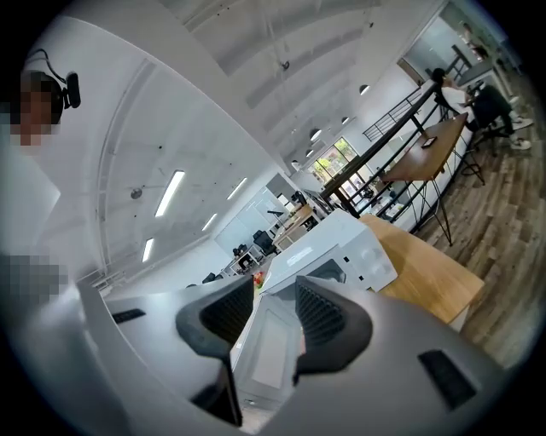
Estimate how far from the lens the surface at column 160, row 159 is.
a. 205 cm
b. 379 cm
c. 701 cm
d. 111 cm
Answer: a. 205 cm
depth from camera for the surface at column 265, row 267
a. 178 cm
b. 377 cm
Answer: b. 377 cm
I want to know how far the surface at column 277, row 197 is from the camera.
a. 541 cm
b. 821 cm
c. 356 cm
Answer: a. 541 cm
